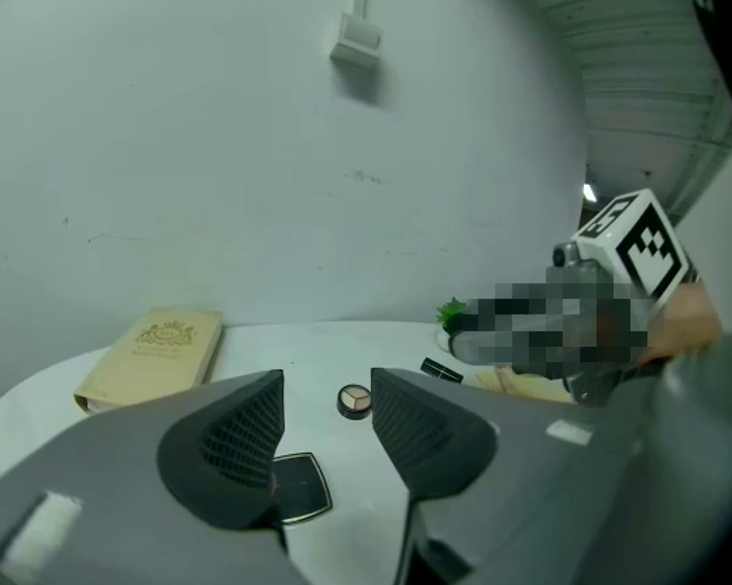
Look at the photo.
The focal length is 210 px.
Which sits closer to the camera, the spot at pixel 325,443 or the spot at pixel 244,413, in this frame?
The spot at pixel 244,413
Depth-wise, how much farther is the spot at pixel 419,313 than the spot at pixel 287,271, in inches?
9.3 inches
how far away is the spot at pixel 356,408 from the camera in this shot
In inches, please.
10.5 inches
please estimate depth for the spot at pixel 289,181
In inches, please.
12.8 inches
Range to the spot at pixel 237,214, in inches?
12.1 inches
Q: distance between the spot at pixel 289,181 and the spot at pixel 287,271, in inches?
6.7 inches
